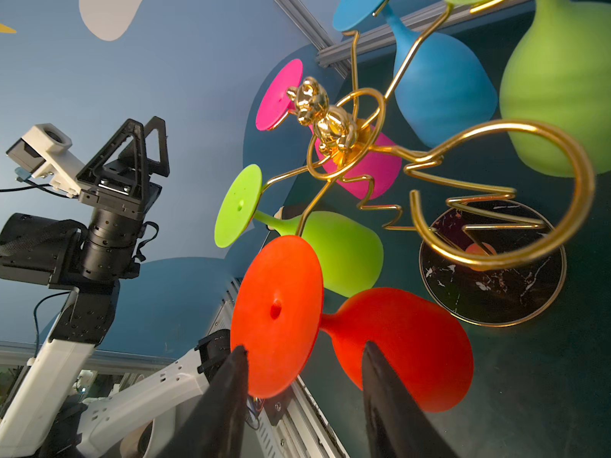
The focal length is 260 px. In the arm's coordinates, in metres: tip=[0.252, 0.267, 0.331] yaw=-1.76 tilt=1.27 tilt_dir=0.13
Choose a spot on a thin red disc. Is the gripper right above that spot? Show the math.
Thin red disc: at (275, 323)
Where the gripper would land: (514, 399)
Offset right in the image ≈ -0.029 m
Offset up in the image ≈ 0.019 m
Image right, in the arm's axes = (cos(yaw), sin(yaw)) = (cos(-1.76), sin(-1.76)) = (-0.188, -0.982)
Image up, in the arm's axes = (-sin(yaw), cos(yaw)) = (0.982, -0.188)
Move = offset right × image right + offset up × image up = -0.029 × (-0.188, -0.982) + 0.019 × (0.982, -0.188) = (0.024, 0.025) m
New position = tip + move = (0.252, 0.267) + (0.024, 0.025) = (0.276, 0.292) m
Distance to move = √(0.024² + 0.025²) = 0.035 m
Lined up (within 0.02 m)? 0.035 ≥ 0.02, so no
